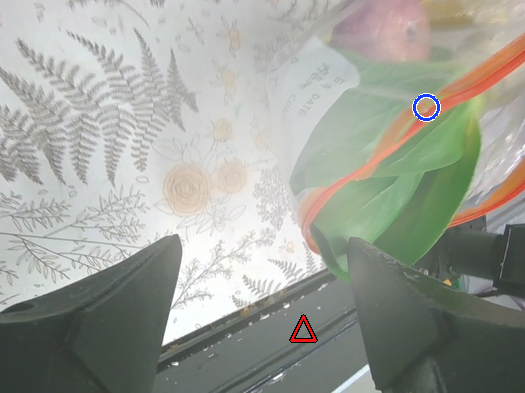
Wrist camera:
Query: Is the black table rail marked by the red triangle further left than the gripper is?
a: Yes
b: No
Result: b: No
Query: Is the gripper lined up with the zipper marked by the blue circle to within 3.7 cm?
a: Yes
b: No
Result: b: No
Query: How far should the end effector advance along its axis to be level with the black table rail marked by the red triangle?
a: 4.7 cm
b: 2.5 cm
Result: a: 4.7 cm
